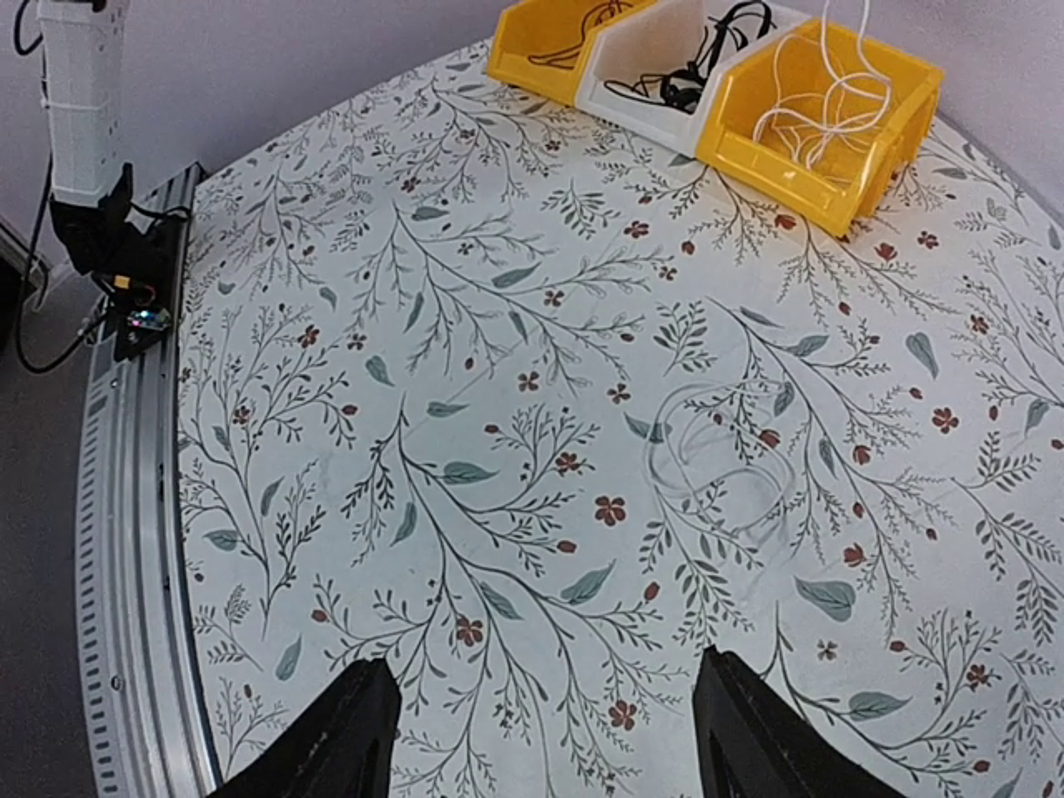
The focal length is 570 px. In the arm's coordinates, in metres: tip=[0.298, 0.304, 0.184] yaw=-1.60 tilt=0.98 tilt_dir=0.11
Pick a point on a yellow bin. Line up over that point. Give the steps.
Yellow bin: at (762, 167)
Spot straight below the gripper: (617, 688)
Gap right in the image ≈ 0.127 m
Gap up in the image ≈ 0.294 m
Image right, in the arm's axes = (cos(yaw), sin(yaw)) = (cos(-1.60), sin(-1.60)) = (-0.029, -1.000)
Image up, in the arm's axes = (-sin(yaw), cos(yaw)) = (1.000, -0.029)
Move = gap right · image right + gap up · image up = 0.127 · (-0.029, -1.000) + 0.294 · (1.000, -0.029) = (0.290, -0.136) m
Target = tip + move = (0.298, 0.304) + (0.290, -0.136) = (0.588, 0.168) m
Length of the move = √(0.290² + (-0.136)²) = 0.320 m
Lined up already (within 0.02 m)? 0.320 ≥ 0.02, so no
